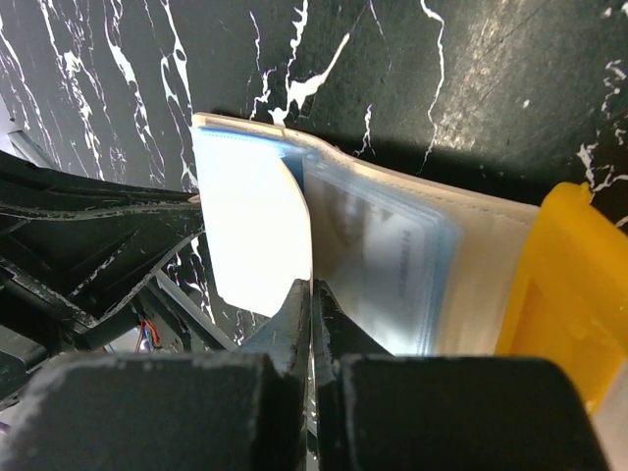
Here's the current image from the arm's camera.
Euclidean distance the surface at <534, 20> to the surface at <99, 292>: 8 in
estimated depth of the surface at <44, 95>: 13 in
the surface at <44, 244> depth: 7 in
the surface at <534, 20> distance to camera: 3 in
line length the surface at <429, 287> to the surface at <44, 244>: 6 in
the surface at <99, 292> depth: 7 in
